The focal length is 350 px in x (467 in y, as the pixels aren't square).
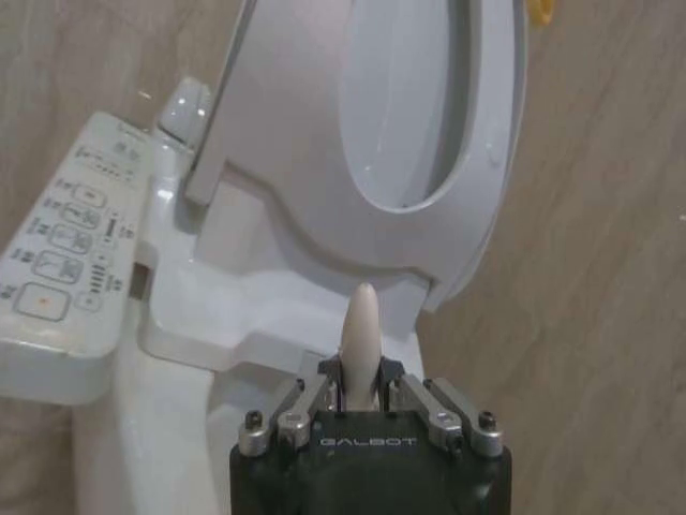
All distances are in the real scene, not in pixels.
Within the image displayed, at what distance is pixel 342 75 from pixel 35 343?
284mm

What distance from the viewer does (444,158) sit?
48.3 centimetres

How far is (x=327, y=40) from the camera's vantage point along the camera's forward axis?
327 mm

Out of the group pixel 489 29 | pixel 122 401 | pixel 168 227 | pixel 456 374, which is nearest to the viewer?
pixel 122 401

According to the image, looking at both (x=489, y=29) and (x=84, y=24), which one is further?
(x=84, y=24)

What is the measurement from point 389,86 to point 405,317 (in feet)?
0.800

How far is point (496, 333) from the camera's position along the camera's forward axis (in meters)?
0.773

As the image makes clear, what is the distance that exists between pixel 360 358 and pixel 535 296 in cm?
66.6

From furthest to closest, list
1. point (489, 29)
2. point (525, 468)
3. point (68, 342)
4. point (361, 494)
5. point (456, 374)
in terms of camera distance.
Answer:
point (456, 374)
point (525, 468)
point (489, 29)
point (68, 342)
point (361, 494)

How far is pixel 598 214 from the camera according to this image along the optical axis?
664 mm

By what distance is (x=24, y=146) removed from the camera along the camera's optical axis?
0.526 meters

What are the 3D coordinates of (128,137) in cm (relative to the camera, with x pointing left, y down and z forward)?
(24.0, -10.1, 37.9)

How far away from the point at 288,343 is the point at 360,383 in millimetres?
228

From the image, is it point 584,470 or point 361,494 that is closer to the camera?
point 361,494

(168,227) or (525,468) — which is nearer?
(168,227)

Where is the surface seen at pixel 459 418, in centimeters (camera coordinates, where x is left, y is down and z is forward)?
(-4.1, 4.3, 12.4)

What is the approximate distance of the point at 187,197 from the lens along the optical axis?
352 millimetres

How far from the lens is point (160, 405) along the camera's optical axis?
0.279 metres

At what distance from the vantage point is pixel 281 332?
0.395m

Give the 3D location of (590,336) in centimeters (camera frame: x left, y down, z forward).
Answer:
(-44.7, 10.4, 62.8)

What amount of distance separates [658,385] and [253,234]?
637 millimetres

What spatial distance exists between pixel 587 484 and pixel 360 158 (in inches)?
22.23

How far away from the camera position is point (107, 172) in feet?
1.028
